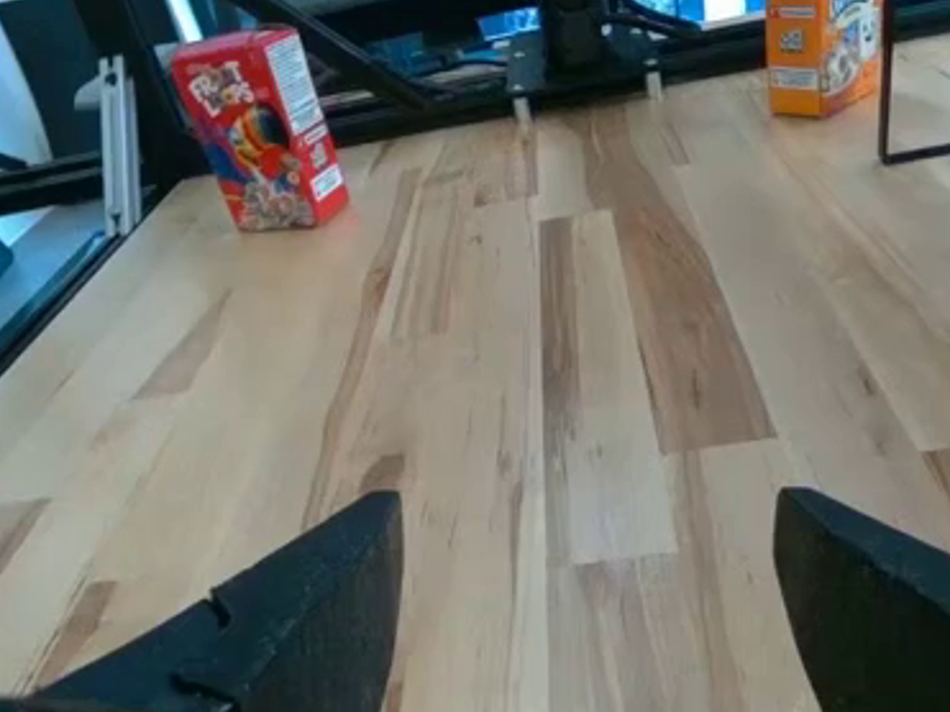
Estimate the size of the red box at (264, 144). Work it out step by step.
True size ≈ 12.7 cm
Edges: (229, 34), (290, 227)
Size in the image = √((290 − 229)² + (227 − 34)²) = 202 px
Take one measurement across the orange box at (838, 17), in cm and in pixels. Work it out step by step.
True size ≈ 7.7 cm
Edges: (766, 17), (879, 17)
Size in the image = 879 − 766 = 113 px
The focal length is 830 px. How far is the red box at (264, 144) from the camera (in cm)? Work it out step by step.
Depth = focal length × true size / size in the image = 830 × 12.7 / 202 = 52.2 cm
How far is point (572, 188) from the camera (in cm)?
54.4
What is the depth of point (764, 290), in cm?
39.5
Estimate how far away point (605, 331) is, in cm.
39.3
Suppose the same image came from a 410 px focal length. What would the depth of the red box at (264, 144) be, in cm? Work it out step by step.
Depth = focal length × true size / size in the image = 410 × 12.7 / 202 = 25.8 cm
